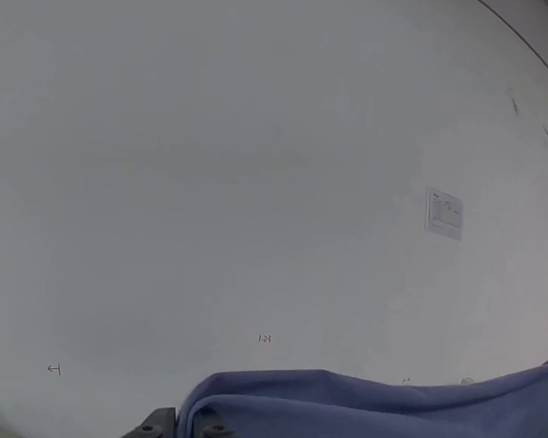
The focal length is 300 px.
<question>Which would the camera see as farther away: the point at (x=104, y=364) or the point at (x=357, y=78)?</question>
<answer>The point at (x=357, y=78)</answer>
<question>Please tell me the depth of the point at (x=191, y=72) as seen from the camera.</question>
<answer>About 87.2 cm</answer>
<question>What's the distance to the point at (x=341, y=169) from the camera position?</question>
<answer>About 96.3 cm</answer>
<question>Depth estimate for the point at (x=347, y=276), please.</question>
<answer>About 93.4 cm</answer>
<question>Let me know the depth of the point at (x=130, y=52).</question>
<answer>About 83.0 cm</answer>
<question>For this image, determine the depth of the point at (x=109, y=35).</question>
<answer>About 81.9 cm</answer>
